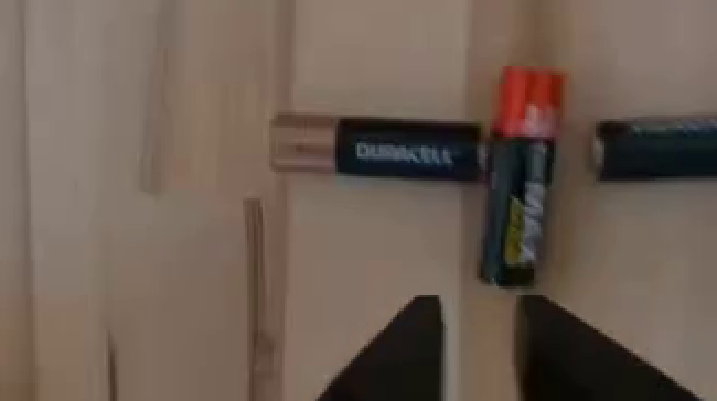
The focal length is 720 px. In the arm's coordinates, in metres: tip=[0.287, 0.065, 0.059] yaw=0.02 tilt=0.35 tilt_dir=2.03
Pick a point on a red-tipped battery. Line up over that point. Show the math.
Red-tipped battery: pixel (519, 210)
Where the gripper would land: (486, 282)
Offset right in the picture ≈ 0.007 m
Offset up in the picture ≈ 0.017 m
Picture right, in the arm's axes = (cos(yaw), sin(yaw)) = (cos(0.02), sin(0.02)) = (1.000, 0.020)
Picture up, in the arm's axes = (-sin(yaw), cos(yaw)) = (-0.020, 1.000)
Move = offset right * picture right + offset up * picture up = 0.007 * (1.000, 0.020) + 0.017 * (-0.020, 1.000) = (0.007, 0.017) m
Goal = tip + move = (0.287, 0.065) + (0.007, 0.017) = (0.294, 0.082) m
Distance to move = sqrt(0.007^2 + 0.017^2) = 0.018 m
Lined up already (within 0.02 m)? 0.018 < 0.02, so yes
